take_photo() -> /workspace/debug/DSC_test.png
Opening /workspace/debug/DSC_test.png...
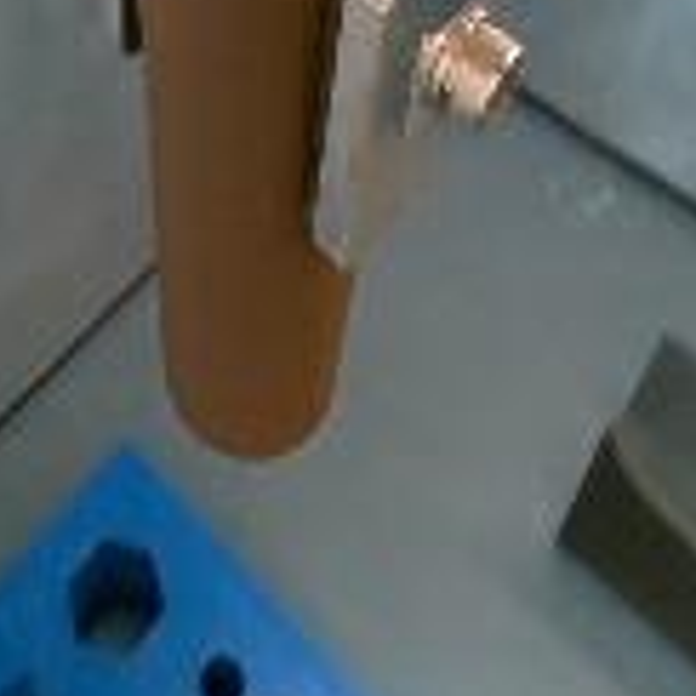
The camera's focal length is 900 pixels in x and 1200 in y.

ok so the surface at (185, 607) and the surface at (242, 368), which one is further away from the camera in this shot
surface at (185, 607)
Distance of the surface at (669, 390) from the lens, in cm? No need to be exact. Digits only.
52
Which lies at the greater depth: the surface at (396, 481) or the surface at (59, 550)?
surface at (396, 481)
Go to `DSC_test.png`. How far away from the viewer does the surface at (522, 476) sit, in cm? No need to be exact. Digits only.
51
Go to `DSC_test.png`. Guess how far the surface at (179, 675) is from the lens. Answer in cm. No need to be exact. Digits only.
37
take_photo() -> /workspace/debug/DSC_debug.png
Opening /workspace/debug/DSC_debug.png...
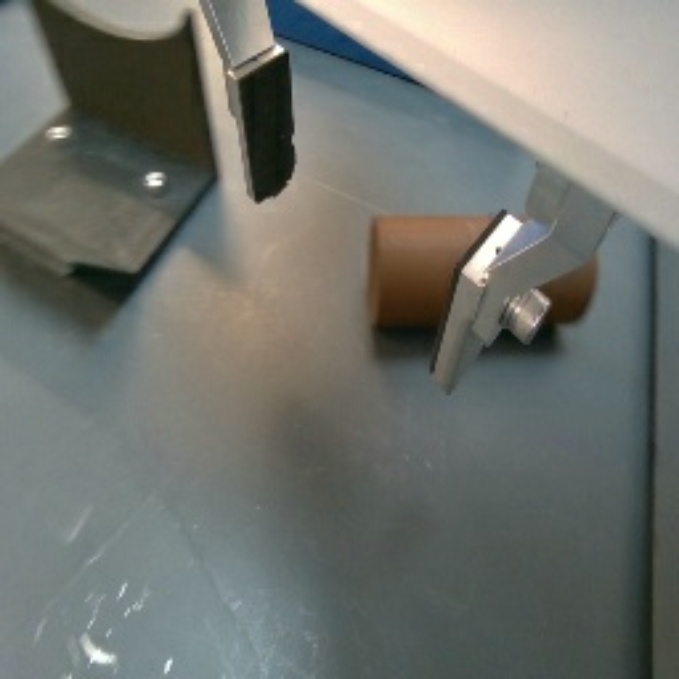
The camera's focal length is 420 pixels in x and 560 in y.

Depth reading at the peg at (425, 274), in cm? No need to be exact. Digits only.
18
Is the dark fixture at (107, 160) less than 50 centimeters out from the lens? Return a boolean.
true
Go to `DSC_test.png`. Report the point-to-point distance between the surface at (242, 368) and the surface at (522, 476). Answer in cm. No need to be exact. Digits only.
35
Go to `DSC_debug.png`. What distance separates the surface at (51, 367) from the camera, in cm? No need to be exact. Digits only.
19
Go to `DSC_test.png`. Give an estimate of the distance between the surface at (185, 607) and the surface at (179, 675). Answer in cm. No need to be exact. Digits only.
2
